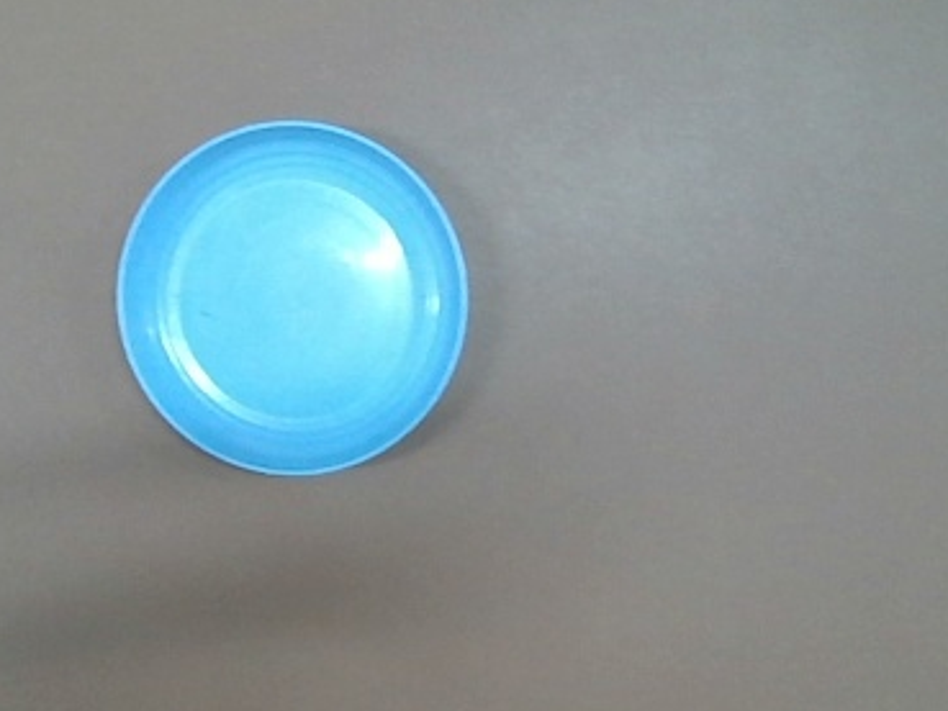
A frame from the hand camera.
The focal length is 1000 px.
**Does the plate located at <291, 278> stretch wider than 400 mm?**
no

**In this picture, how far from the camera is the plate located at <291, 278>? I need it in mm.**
I'd estimate 571 mm.

